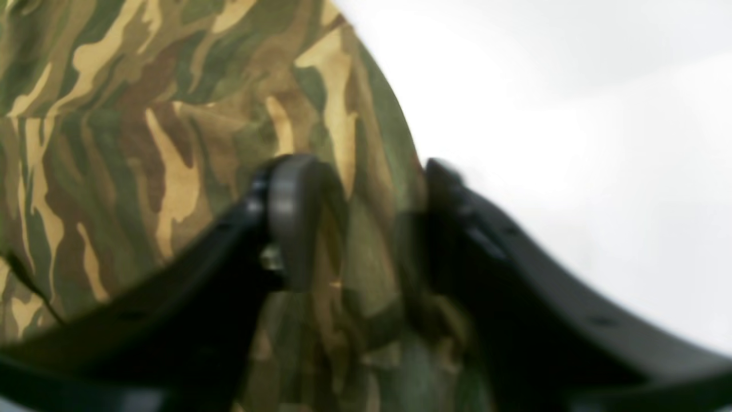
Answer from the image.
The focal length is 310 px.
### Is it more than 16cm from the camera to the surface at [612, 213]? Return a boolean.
false

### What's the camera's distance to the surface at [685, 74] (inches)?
4.2in

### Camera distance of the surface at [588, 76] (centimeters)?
11.1cm

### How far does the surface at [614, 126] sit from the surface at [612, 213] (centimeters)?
3.1cm

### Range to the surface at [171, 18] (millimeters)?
129mm

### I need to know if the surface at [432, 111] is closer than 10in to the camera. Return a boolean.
true

